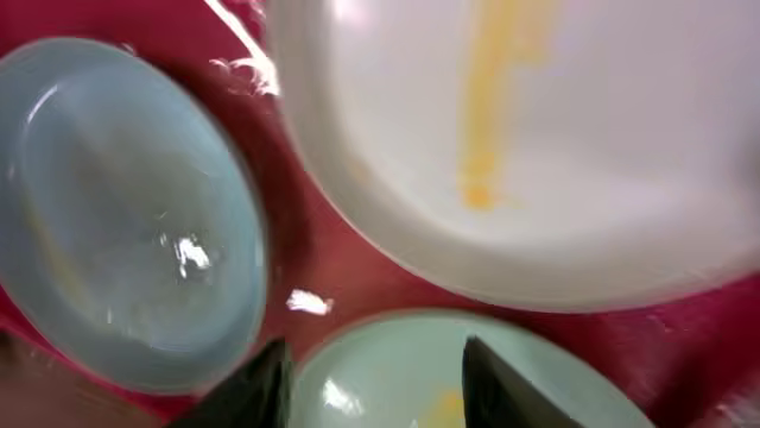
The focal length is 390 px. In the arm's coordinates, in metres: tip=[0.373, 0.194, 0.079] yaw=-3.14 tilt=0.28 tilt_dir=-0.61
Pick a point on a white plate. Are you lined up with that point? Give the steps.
White plate: pixel (624, 230)
Where the gripper would land: (418, 244)
Error right in the picture ≈ 0.081 m
Error up in the picture ≈ 0.014 m
Picture right, in the arm's axes = (cos(yaw), sin(yaw)) = (cos(-3.14), sin(-3.14)) = (-1.000, -0.002)
Picture up, in the arm's axes = (-sin(yaw), cos(yaw)) = (0.002, -1.000)
Move = error right × picture right + error up × picture up = 0.081 × (-1.000, -0.002) + 0.014 × (0.002, -1.000) = (-0.081, -0.014) m
New position = tip + move = (0.373, 0.194) + (-0.081, -0.014) = (0.292, 0.180) m
Length of the move = √((-0.081)² + (-0.014)²) = 0.082 m
Lined up (within 0.02 m)? 0.082 ≥ 0.02, so no
